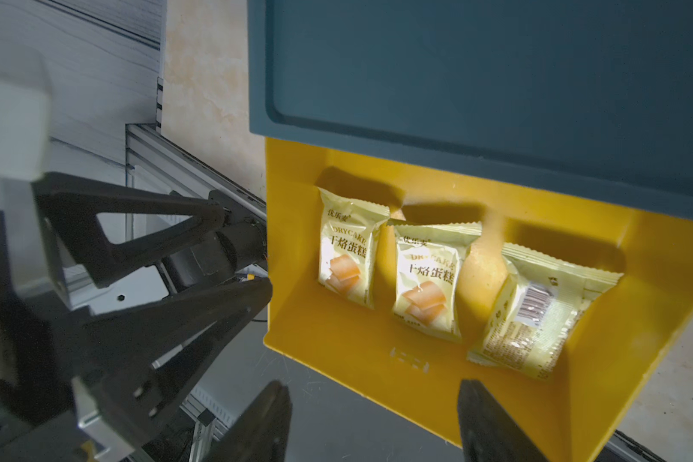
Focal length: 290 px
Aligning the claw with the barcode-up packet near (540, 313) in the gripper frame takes 9 centimeters to the right and 3 centimeters down.
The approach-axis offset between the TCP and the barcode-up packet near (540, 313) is 6 centimeters.
